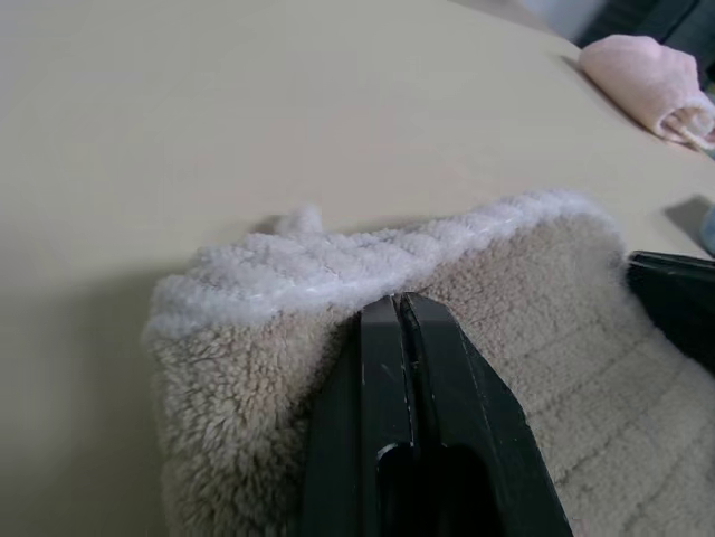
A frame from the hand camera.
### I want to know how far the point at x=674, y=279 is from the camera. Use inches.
5.3 inches

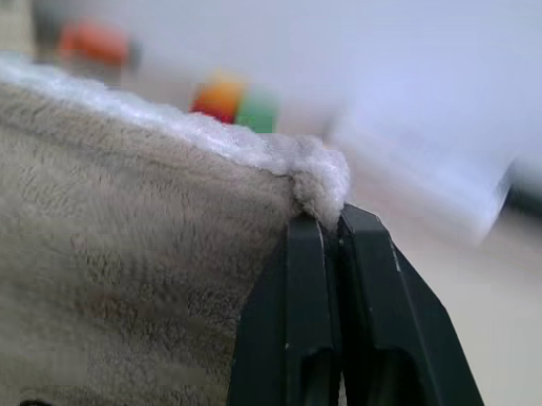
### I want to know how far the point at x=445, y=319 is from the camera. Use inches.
2.5 inches

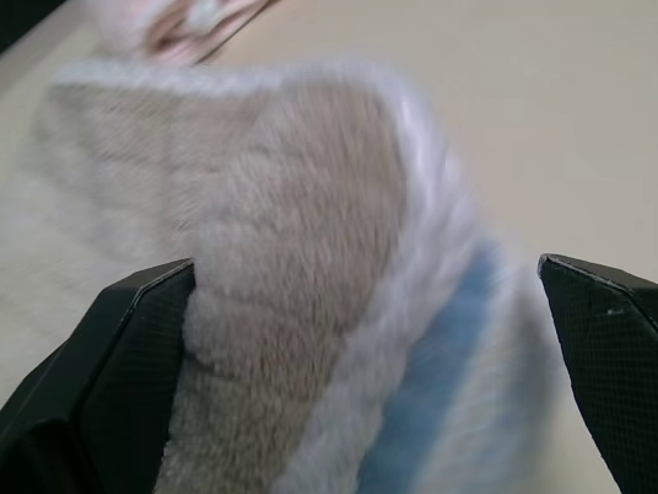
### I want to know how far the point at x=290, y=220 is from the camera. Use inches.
3.4 inches

